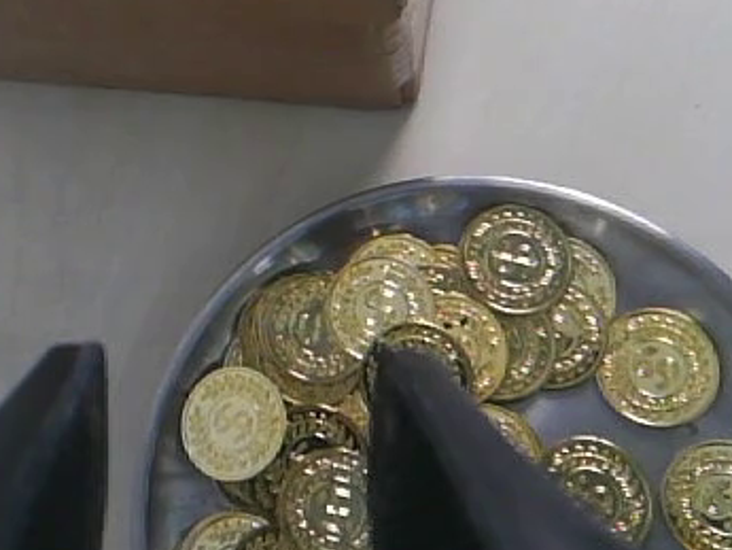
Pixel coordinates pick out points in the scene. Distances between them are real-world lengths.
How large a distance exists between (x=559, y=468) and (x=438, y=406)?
229 millimetres

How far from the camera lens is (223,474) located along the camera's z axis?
0.329 meters

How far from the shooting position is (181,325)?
0.357 metres

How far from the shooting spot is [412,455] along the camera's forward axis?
10.2 centimetres

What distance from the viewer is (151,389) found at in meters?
0.353

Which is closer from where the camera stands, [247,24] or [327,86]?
[247,24]

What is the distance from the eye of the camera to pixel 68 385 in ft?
0.335

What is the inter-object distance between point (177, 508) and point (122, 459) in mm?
31

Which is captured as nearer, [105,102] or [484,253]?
[484,253]

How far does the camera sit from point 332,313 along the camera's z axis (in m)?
0.338

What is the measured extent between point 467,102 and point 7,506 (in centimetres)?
29.9

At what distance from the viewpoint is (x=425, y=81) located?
1.208 ft

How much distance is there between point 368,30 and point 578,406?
128 mm

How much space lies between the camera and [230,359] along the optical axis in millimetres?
340

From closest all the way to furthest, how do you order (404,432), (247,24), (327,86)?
(404,432) → (247,24) → (327,86)

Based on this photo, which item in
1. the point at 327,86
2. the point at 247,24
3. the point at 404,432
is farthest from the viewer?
the point at 327,86

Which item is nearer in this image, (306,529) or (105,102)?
(306,529)

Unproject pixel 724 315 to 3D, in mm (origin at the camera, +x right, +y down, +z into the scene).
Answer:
(104, 11, 328)

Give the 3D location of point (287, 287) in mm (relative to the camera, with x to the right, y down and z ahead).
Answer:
(-25, 4, 342)

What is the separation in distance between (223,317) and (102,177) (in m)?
0.077

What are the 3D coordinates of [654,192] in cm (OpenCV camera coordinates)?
(9.1, -2.7, 34.7)

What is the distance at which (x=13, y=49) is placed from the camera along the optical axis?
0.351 m

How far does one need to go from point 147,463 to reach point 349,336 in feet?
0.246
